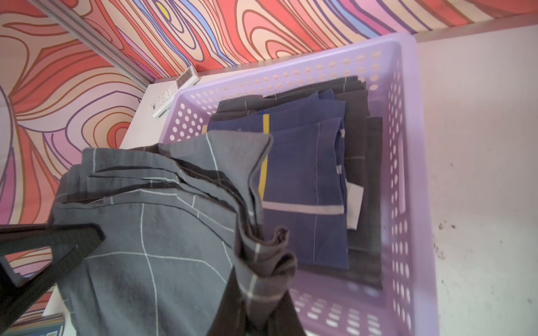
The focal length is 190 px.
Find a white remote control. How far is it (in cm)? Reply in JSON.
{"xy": [189, 78], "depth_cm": 46.3}
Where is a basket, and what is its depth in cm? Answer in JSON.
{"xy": [359, 302], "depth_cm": 18.7}
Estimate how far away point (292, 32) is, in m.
0.33
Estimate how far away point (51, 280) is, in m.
0.15
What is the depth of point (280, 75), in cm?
25.1
